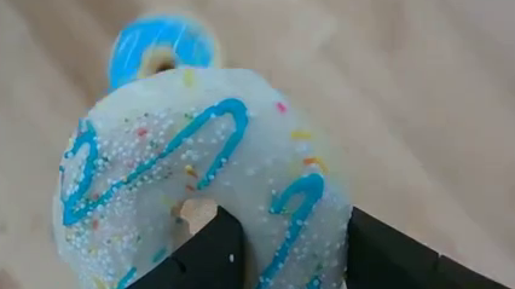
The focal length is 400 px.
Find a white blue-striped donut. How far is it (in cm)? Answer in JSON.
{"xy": [195, 133], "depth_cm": 9.1}
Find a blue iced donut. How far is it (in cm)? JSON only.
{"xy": [165, 41], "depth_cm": 25.4}
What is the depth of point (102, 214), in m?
0.096
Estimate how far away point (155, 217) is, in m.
0.097
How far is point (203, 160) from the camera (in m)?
0.092
